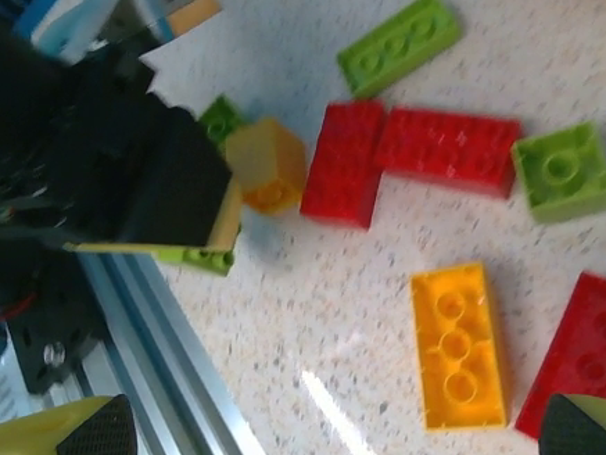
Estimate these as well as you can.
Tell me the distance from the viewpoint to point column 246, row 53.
about 36.3 centimetres

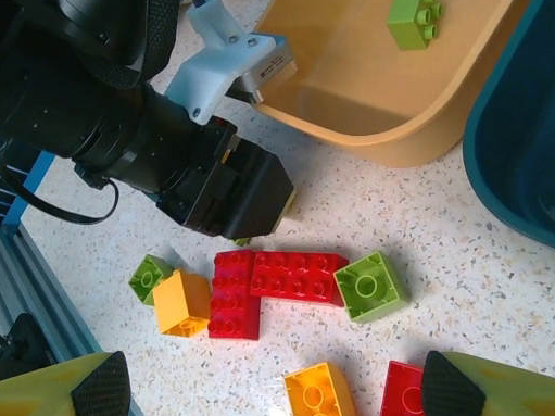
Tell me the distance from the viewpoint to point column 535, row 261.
about 22.3 centimetres

